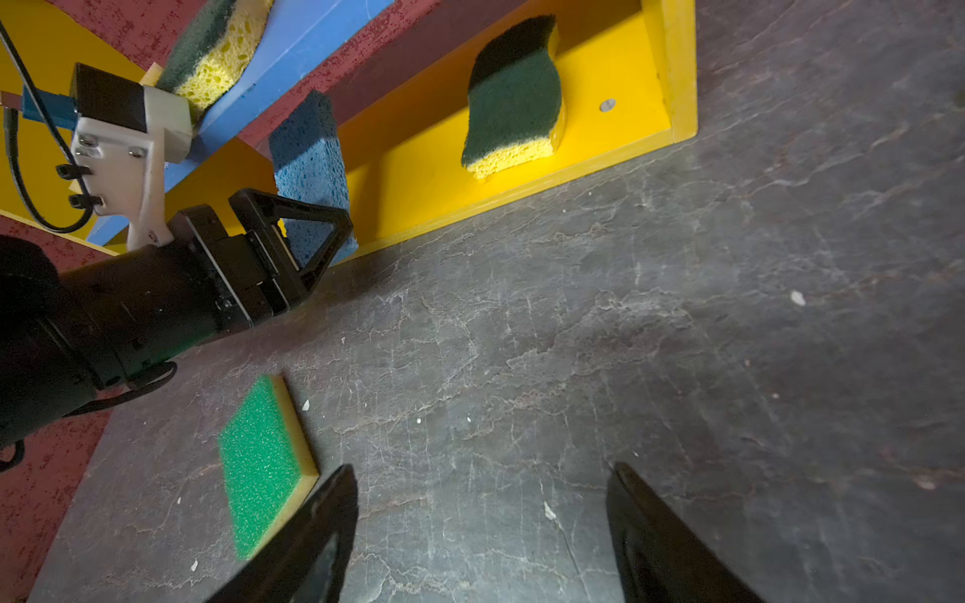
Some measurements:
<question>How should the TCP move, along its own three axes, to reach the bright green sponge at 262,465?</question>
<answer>16.3 centimeters to the left / 13.4 centimeters down / 11.1 centimeters forward</answer>
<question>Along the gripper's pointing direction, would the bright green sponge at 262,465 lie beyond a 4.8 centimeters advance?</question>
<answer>yes</answer>
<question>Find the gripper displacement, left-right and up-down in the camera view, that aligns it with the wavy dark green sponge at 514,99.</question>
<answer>2.4 centimeters to the right / 9.6 centimeters up</answer>
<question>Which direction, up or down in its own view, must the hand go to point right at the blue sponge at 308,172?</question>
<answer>up</answer>
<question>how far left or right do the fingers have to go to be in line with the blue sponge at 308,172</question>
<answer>13.5 centimeters to the left</answer>
